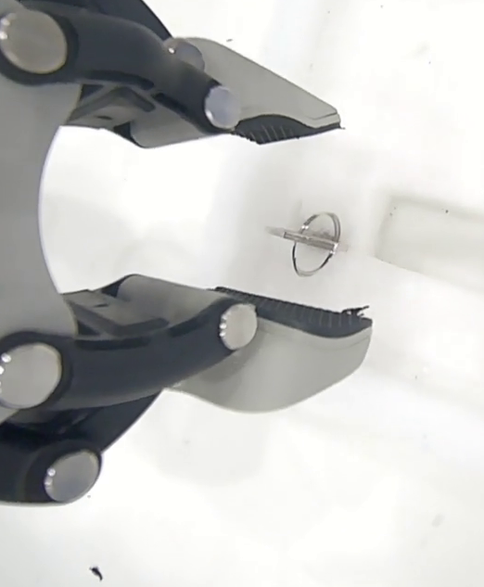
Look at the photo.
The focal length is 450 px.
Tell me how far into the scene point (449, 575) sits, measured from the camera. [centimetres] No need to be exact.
15
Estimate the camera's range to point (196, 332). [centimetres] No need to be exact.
8
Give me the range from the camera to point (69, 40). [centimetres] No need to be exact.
6
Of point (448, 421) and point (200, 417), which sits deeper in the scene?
point (200, 417)
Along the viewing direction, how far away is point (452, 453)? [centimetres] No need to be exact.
15
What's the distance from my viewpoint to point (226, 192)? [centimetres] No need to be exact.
20
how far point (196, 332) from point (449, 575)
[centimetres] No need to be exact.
14
